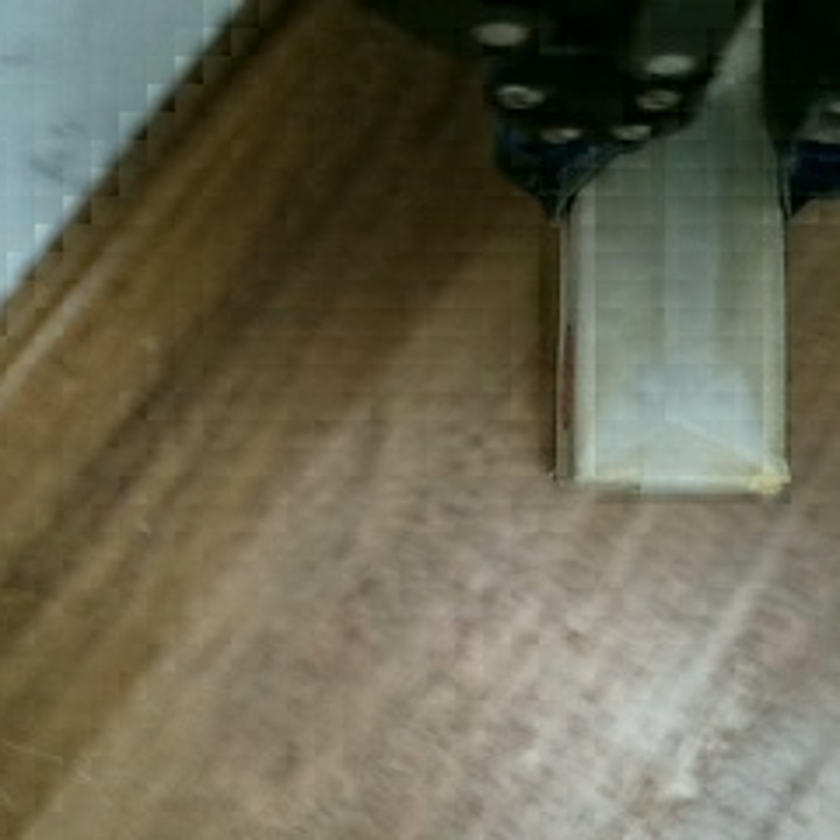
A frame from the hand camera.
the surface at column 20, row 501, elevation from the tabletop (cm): 0.0
